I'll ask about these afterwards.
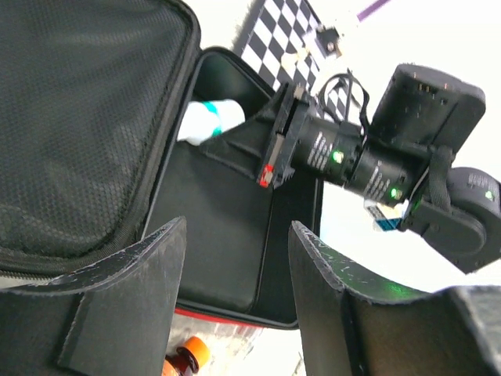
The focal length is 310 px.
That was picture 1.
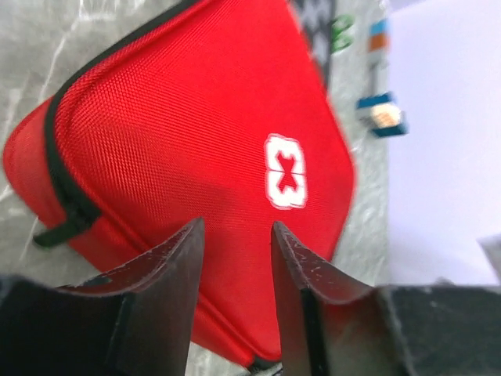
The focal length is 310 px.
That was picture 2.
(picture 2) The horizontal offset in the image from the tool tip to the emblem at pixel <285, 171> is 3.2cm right.
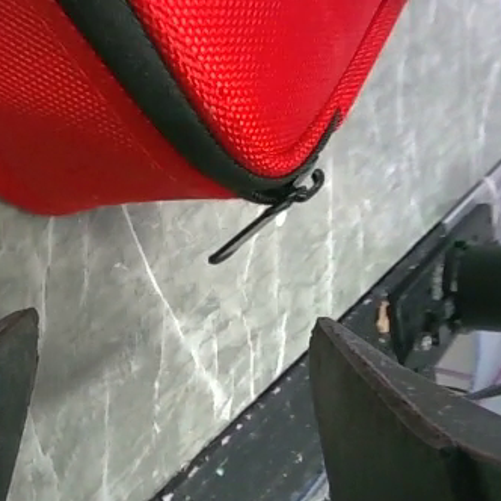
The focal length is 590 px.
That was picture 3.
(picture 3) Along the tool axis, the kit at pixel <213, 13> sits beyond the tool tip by 1.9cm.
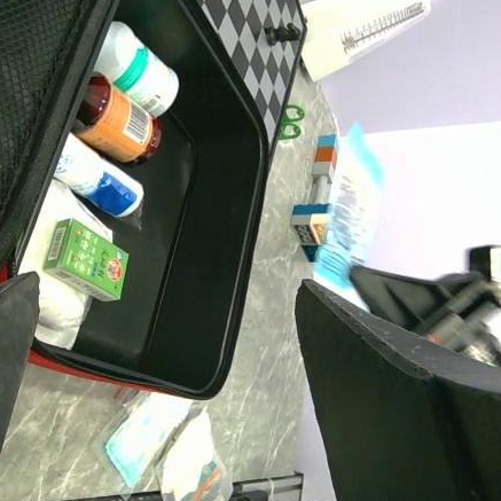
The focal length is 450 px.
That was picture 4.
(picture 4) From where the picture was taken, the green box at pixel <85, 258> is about 28.6cm away.
